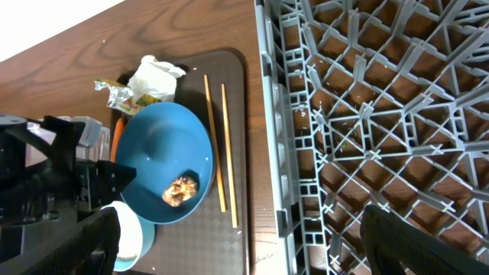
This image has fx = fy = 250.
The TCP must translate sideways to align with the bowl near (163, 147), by 15.0 cm left.
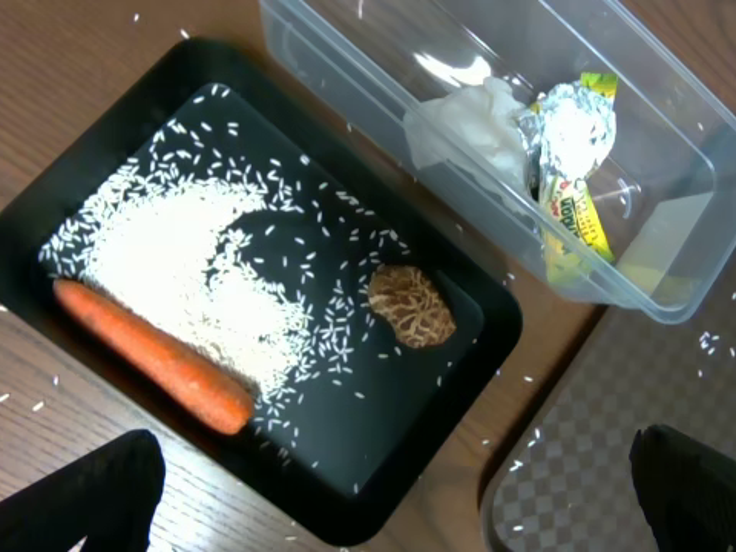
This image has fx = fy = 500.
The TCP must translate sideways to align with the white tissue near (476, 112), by 5.3 cm right.
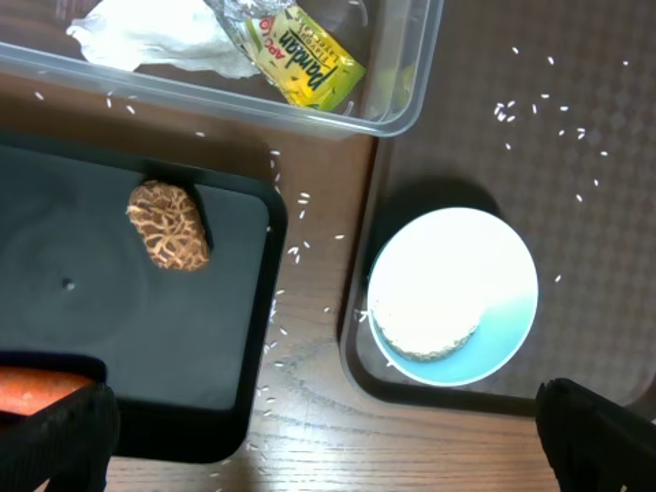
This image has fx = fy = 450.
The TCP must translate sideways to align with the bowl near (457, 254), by 9.3 cm right.
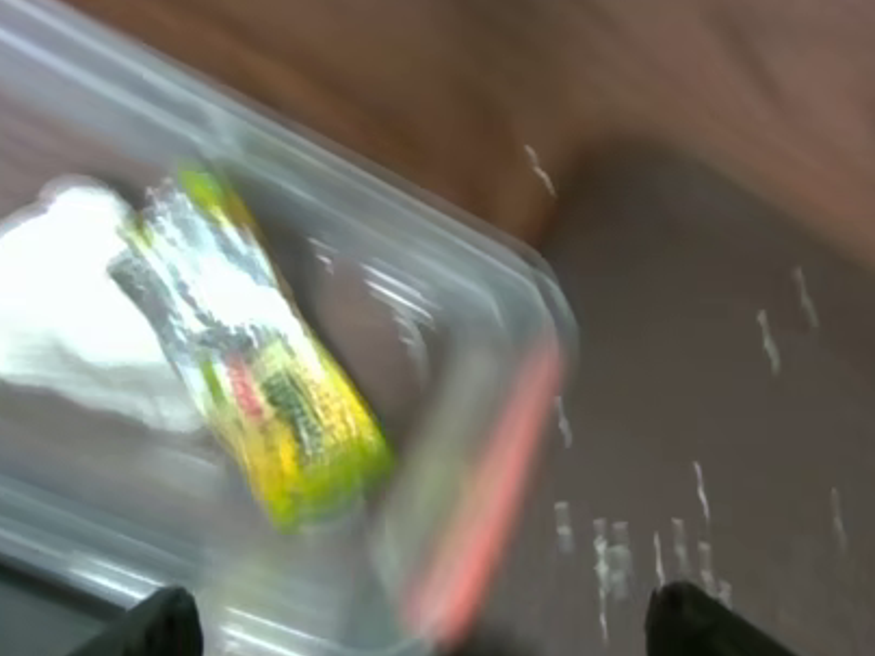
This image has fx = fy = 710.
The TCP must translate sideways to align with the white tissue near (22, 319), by 14.7 cm left.
